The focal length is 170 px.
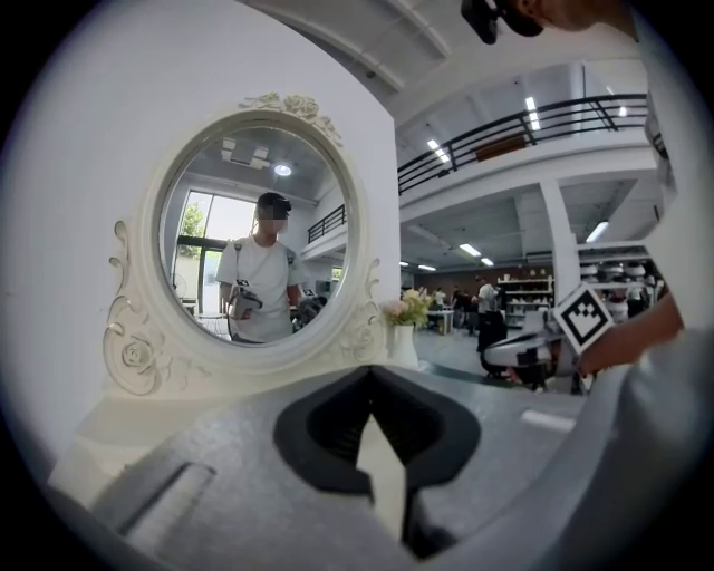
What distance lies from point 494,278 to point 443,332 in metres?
2.585

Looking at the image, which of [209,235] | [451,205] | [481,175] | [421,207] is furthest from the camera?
[421,207]

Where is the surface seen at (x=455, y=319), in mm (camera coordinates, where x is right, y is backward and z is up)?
(2961, -4991, -1207)

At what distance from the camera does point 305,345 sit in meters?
0.346

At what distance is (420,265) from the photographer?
4.935m

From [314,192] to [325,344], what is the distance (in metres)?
0.394

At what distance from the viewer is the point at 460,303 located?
491.4 cm

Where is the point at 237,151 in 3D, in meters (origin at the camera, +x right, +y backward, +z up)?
(-0.306, -0.287, 0.317)

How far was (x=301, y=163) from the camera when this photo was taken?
393 millimetres

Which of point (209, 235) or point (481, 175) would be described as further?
point (481, 175)

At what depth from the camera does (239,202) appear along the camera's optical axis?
0.307m

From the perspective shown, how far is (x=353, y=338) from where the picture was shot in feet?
1.424

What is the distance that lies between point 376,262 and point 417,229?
3298 millimetres

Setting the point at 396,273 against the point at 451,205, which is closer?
the point at 396,273

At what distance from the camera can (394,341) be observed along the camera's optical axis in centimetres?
55.4

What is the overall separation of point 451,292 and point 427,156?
401.7 cm

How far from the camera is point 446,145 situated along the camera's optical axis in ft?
7.453

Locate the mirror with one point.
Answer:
[262,262]
